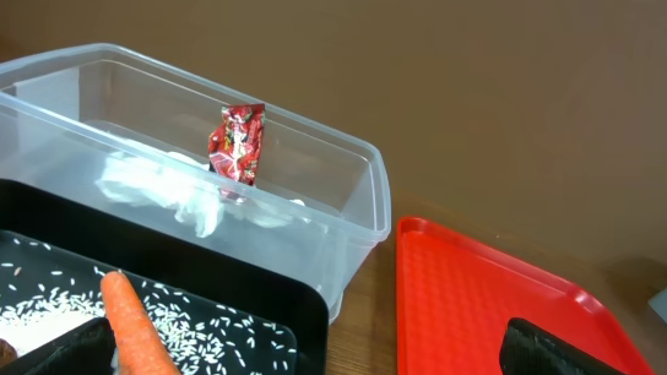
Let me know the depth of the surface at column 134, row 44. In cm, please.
57 cm
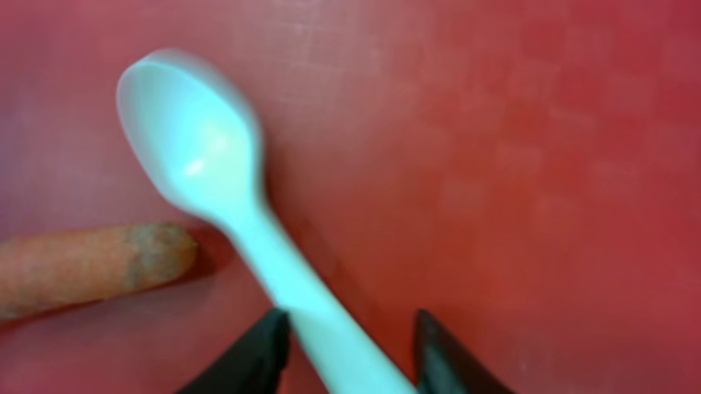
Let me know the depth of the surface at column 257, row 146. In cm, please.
11 cm
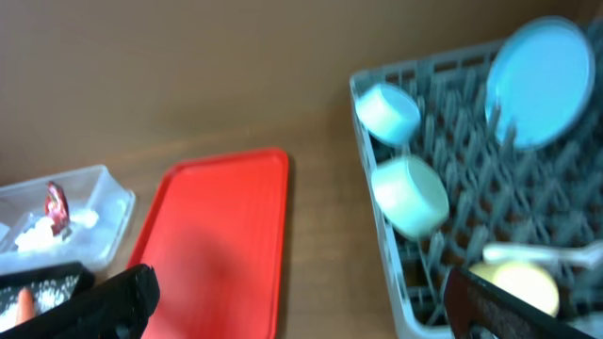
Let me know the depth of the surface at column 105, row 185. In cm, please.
61 cm
